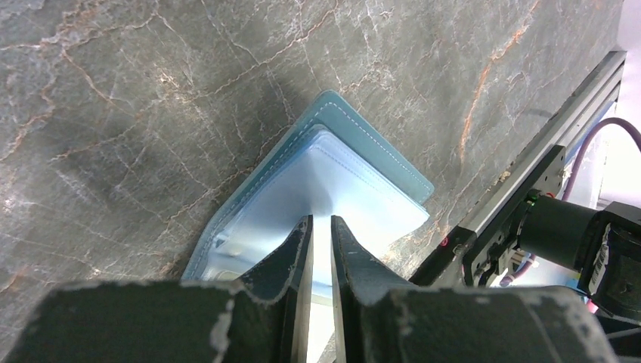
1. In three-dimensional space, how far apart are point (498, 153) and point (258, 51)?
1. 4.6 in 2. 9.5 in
2
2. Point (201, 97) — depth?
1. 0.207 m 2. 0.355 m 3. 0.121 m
3
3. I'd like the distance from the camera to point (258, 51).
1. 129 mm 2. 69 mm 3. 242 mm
1
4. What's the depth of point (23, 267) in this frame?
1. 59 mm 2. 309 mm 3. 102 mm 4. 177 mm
3
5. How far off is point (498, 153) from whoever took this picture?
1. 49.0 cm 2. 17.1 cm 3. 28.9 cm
3
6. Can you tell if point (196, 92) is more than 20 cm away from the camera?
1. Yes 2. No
2
